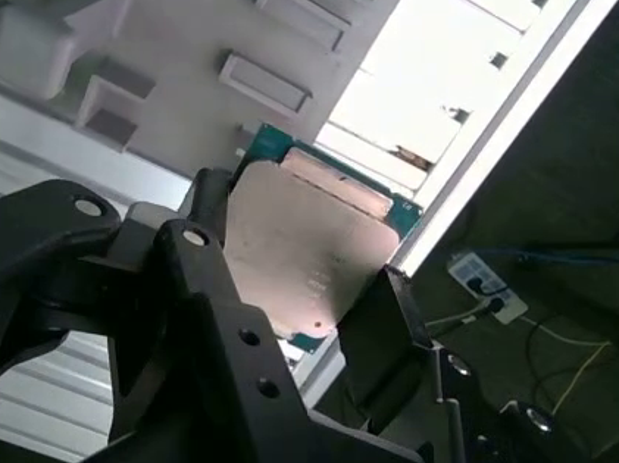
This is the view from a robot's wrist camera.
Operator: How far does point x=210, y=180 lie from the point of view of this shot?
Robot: 5.6 inches
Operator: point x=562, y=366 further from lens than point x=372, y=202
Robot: Yes
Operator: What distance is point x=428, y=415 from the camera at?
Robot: 4.2 inches
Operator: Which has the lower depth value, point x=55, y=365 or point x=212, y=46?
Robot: Point x=212, y=46
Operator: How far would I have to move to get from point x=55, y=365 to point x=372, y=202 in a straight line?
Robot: 17.1 inches
